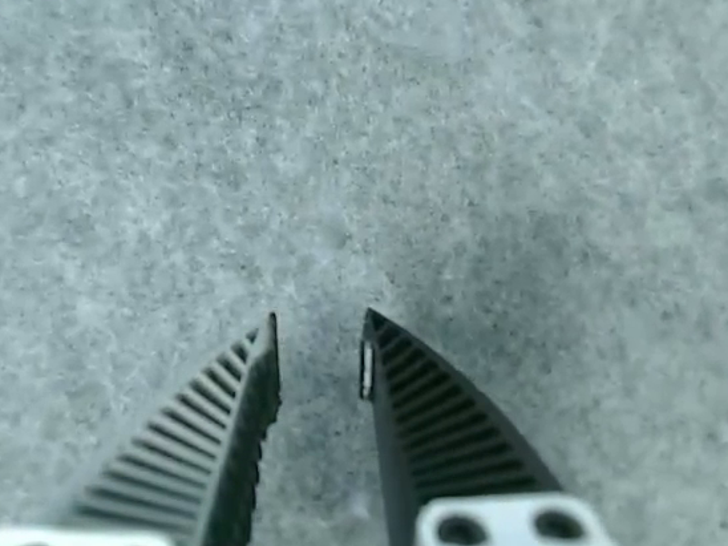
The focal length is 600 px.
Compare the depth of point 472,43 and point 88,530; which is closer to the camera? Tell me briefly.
Point 88,530 is nearer the lens.

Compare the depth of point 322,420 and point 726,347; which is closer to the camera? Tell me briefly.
Point 322,420 is nearer the lens.

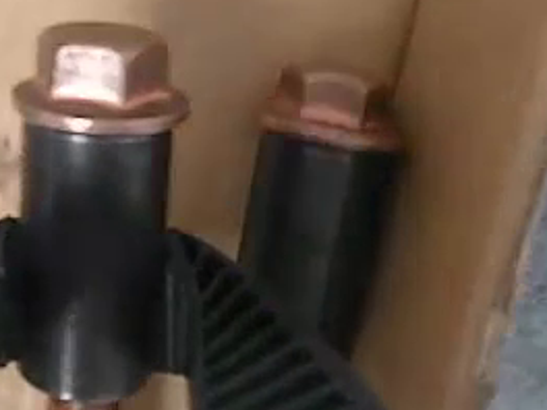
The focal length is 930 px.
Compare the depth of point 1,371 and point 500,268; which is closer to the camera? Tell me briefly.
Point 500,268 is nearer the lens.

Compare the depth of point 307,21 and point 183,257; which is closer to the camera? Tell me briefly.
Point 183,257 is nearer the lens.

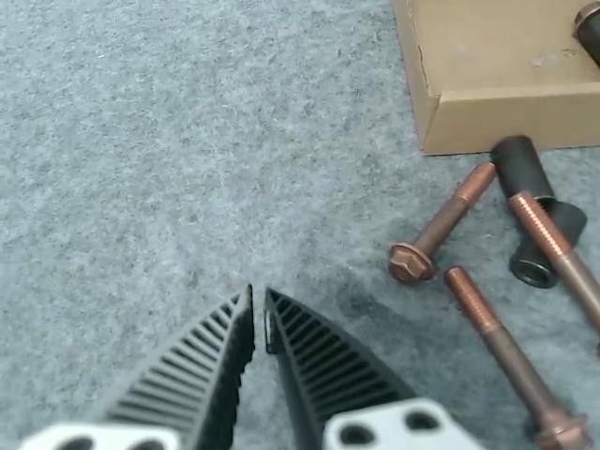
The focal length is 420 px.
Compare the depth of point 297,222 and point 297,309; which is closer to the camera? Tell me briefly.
Point 297,309 is nearer the lens.

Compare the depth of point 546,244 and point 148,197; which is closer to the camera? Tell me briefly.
Point 546,244 is nearer the lens.

